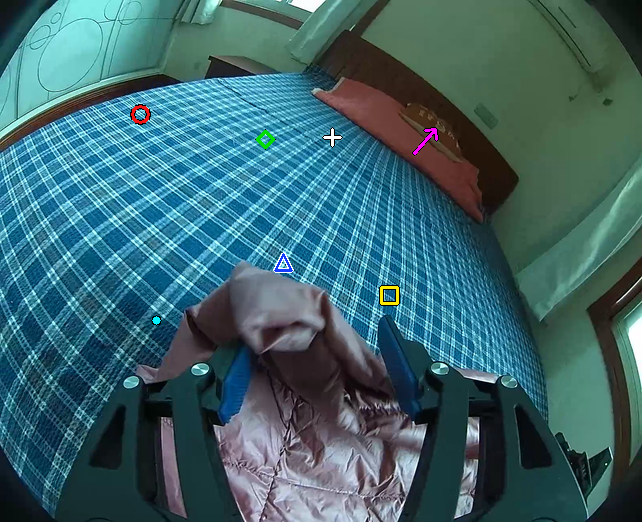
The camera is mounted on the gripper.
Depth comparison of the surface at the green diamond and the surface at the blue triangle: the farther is the surface at the green diamond.
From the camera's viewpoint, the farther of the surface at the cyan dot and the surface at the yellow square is the surface at the yellow square.
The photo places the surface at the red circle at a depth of 27.5 centimeters.
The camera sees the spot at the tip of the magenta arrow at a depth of 91.9 centimeters.
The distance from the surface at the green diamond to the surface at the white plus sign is 26.1 centimeters.
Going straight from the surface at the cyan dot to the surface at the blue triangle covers 14.9 centimeters.
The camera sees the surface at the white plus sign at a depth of 61.2 centimeters.
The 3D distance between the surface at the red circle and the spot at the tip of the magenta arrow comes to 109.7 centimeters.
